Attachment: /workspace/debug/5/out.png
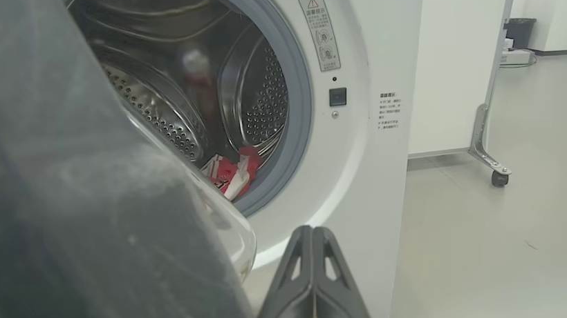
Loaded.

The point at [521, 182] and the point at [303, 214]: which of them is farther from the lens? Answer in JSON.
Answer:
{"answer": "point at [521, 182]"}
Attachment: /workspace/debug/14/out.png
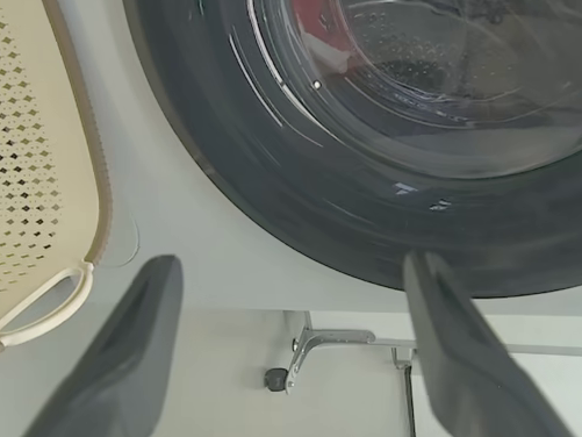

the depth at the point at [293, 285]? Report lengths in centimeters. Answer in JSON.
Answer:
{"answer_cm": 52.6}
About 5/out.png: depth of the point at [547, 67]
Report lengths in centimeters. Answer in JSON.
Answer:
{"answer_cm": 237.1}
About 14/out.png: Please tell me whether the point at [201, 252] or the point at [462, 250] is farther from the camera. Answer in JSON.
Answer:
{"answer": "point at [201, 252]"}
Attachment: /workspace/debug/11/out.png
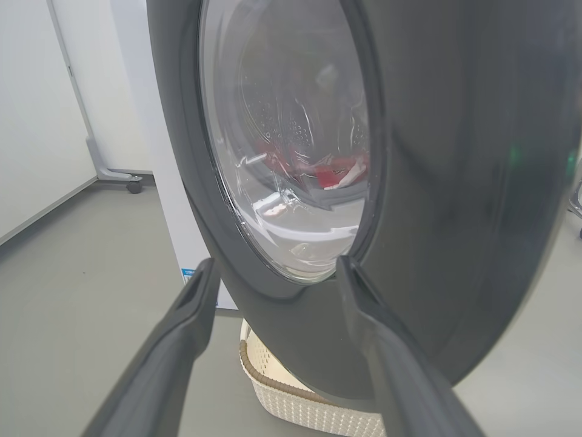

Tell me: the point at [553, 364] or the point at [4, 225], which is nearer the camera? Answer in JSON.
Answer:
{"answer": "point at [553, 364]"}
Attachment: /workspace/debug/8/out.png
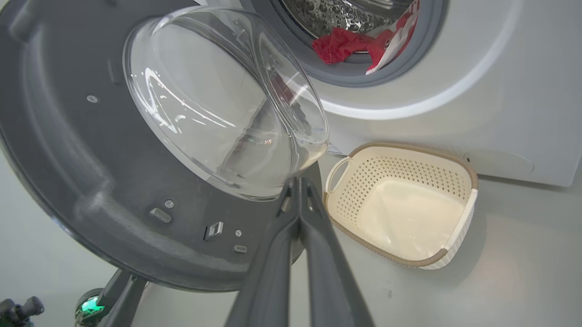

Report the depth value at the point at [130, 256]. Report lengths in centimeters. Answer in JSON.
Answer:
{"answer_cm": 15.7}
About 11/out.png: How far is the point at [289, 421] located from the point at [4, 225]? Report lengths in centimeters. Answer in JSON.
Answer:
{"answer_cm": 92.5}
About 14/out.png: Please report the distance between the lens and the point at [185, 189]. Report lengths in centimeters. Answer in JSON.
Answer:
{"answer_cm": 48.9}
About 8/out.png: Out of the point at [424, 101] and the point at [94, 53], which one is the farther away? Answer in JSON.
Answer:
{"answer": "point at [424, 101]"}
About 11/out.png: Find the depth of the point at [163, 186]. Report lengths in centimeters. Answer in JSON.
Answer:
{"answer_cm": 50.7}
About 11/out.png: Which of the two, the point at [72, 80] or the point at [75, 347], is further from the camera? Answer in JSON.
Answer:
{"answer": "point at [72, 80]"}
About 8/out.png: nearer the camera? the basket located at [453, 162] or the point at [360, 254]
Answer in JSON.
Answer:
{"answer": "basket located at [453, 162]"}
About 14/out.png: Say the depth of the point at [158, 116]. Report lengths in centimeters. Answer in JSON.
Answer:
{"answer_cm": 45.9}
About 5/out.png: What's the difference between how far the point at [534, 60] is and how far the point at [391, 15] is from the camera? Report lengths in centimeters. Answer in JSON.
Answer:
{"answer_cm": 203.2}
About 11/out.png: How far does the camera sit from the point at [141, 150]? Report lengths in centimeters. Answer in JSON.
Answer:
{"answer_cm": 111.5}
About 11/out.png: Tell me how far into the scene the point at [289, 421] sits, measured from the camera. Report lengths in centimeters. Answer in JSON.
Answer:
{"answer_cm": 47.0}
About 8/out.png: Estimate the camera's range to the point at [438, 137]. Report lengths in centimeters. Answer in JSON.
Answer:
{"answer_cm": 40.3}
